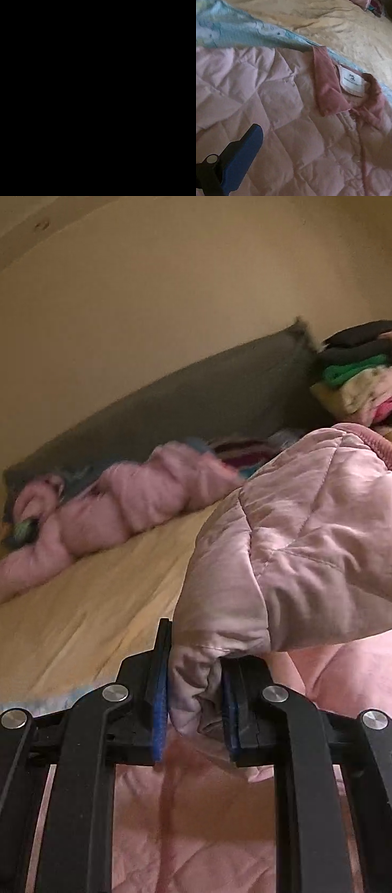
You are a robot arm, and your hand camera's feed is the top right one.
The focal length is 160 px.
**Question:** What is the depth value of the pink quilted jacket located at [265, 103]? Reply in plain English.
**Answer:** It's 27.0 centimeters away.

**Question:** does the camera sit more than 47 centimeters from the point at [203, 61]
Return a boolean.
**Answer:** false

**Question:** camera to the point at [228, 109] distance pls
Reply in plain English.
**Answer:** That's 23.3 centimeters.

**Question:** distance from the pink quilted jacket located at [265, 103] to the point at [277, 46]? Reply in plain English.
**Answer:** About 16.0 centimeters.

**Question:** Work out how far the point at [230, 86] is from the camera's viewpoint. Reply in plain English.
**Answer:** 25.2 centimeters.

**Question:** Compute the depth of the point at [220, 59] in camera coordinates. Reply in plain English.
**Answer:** That's 25.9 centimeters.

